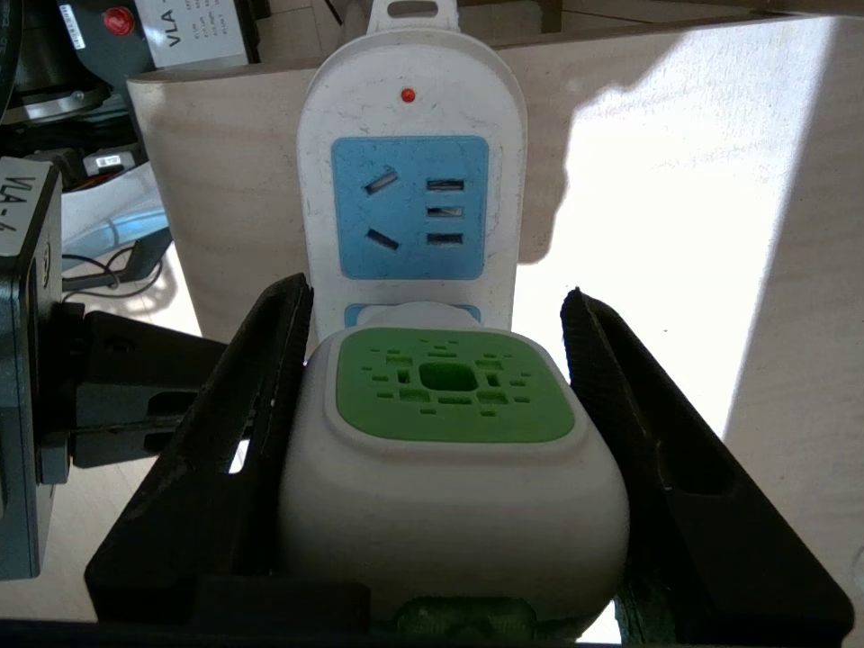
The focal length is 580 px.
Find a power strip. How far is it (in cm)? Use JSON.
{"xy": [412, 124], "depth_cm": 11.6}
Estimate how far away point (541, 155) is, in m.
0.18
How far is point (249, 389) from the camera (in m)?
0.09
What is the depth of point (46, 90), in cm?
67.9
